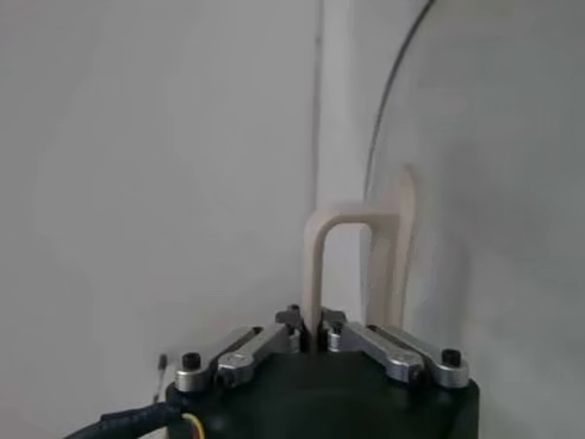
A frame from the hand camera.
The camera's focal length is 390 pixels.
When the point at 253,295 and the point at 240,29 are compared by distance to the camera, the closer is the point at 240,29.
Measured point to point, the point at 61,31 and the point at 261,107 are 23.0 cm apart.
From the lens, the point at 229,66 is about 45.7 cm away.
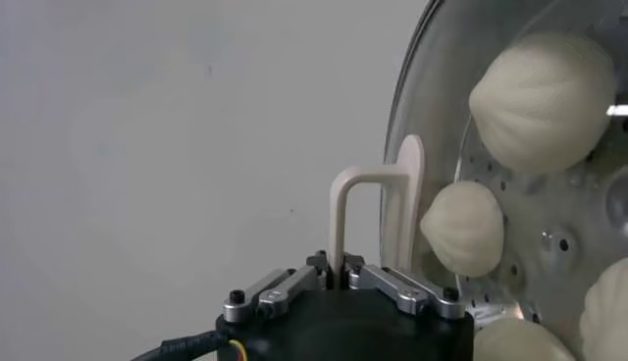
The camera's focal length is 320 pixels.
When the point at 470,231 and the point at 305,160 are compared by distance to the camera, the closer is the point at 470,231.
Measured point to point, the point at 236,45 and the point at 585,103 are 46.8 cm apart.
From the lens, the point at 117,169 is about 53.5 cm away.
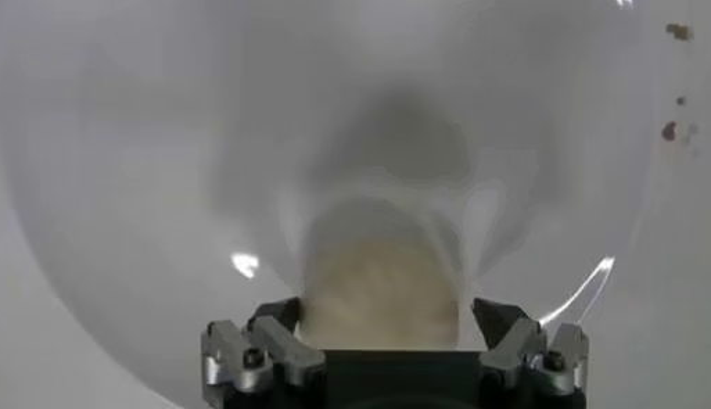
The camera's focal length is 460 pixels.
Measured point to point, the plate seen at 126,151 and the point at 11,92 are 5.2 cm apart.
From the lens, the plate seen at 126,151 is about 22.3 cm away.
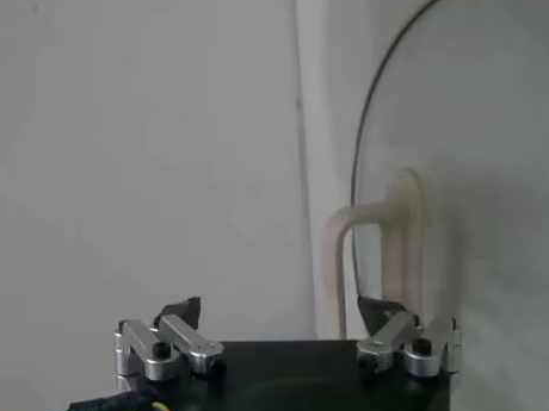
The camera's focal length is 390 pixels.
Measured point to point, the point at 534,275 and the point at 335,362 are 8.7 cm apart.
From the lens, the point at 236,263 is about 53.4 cm away.
